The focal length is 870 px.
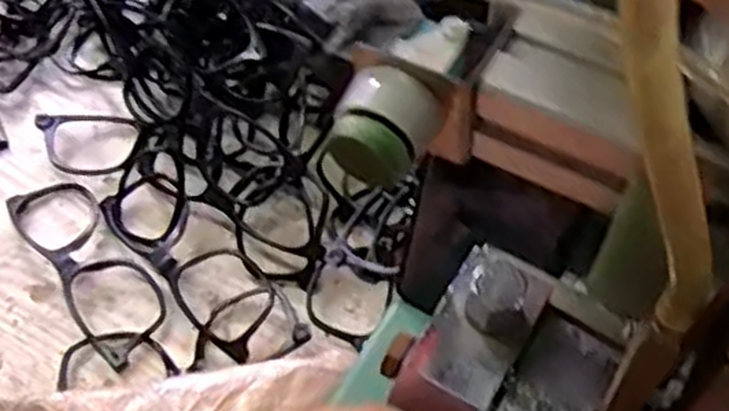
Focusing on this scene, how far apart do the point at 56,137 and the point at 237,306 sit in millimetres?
176

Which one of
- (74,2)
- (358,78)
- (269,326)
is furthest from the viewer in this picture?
(74,2)

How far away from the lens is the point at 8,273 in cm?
53.2

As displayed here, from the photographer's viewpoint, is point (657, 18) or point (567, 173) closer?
point (657, 18)

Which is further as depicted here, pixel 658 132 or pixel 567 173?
pixel 567 173

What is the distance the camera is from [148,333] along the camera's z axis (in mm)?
497

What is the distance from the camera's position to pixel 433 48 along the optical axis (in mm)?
209

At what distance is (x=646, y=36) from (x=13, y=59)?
1.860ft

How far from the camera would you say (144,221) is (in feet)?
1.826

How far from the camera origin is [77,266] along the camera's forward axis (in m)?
0.516

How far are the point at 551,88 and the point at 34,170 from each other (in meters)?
0.453

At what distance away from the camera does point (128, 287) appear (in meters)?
0.525

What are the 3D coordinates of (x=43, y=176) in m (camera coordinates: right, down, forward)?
(-0.206, -0.019, 0.564)

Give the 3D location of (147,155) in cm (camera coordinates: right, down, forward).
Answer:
(-13.7, -3.2, 55.4)

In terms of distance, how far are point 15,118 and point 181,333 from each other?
0.204 meters

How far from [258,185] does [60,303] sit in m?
0.134

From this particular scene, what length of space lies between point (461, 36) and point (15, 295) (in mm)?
395

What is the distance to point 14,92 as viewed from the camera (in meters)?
0.603

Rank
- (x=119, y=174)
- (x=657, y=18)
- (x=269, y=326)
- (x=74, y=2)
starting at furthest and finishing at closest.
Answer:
1. (x=74, y=2)
2. (x=119, y=174)
3. (x=269, y=326)
4. (x=657, y=18)

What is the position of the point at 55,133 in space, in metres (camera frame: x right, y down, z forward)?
(-0.202, -0.047, 0.576)

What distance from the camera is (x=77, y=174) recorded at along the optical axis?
56.7 cm

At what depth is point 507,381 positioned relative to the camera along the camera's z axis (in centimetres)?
28.7

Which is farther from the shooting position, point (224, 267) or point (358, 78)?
point (224, 267)
